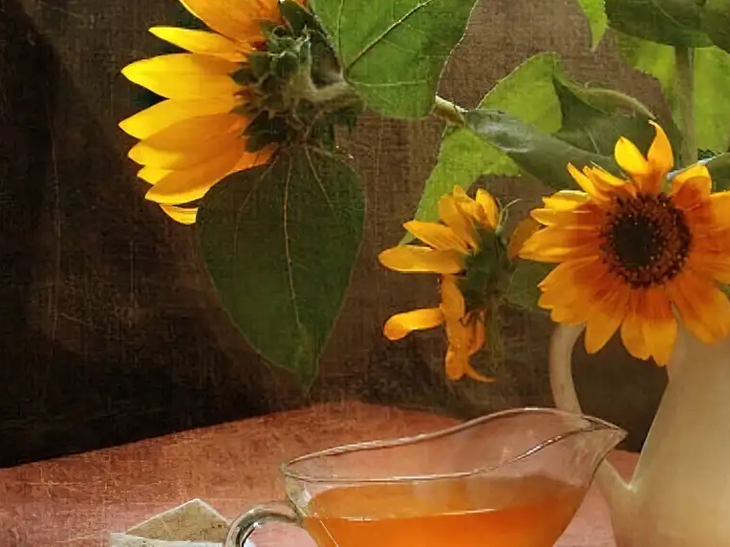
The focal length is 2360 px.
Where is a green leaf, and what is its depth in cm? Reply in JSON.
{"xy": [284, 252], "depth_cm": 117.0}
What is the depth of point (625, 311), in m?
1.205
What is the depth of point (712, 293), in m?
1.196
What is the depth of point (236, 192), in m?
1.170
